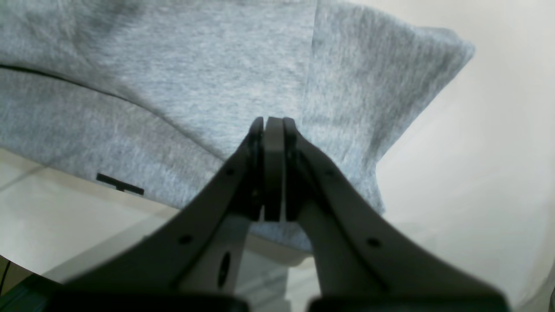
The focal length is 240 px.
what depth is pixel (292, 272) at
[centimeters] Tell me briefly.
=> Its depth is about 21.9 cm.
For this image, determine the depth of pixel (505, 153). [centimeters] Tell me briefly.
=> About 22.1 cm.
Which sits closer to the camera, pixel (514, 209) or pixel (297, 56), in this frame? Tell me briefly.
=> Closer: pixel (297, 56)
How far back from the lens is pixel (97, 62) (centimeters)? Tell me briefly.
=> It's 16.7 cm away.
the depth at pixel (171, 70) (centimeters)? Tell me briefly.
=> Roughly 17.4 cm from the viewpoint.
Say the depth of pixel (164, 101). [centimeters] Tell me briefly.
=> Looks like 17.2 cm.
